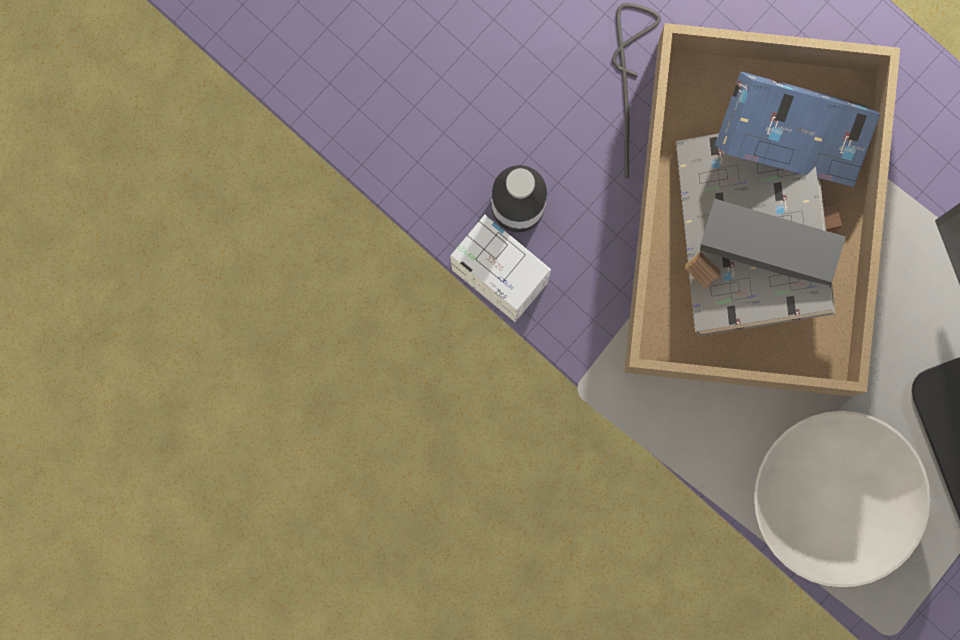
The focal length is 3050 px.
How far is the block at <772, 243> from me, looking through this camera?
3.34 m

The spot at pixel <800, 475> is less than 2 m from camera, true? Answer yes or no.
No

the camera and the box at <797, 129> more than 4 m apart? Answer yes or no.
No

Could you work out the distance between the bowl at <842, 499> and the box at <797, 129>?
0.42 m

Estimate the real-world distance between the spot at pixel <955, 374> and the block at <772, 243>.
0.28 m

What's the distance from my viewpoint to the bowl at <842, 499>?
3.43 m

